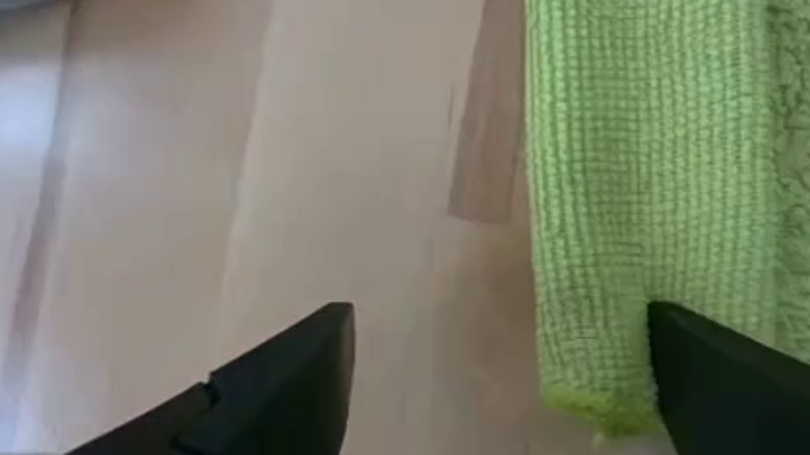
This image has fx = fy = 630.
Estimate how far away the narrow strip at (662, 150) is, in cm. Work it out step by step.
Actual span ≈ 3.9 cm
Edge pixels: (528, 150), (776, 150)
Apparent span = 776 - 528 = 248 px
Distance = focal length × actual span / apparent span = 630 × 3.9 / 248 = 9.9 cm
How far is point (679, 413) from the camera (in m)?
0.095
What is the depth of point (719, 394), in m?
0.084
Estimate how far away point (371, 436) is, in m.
0.116
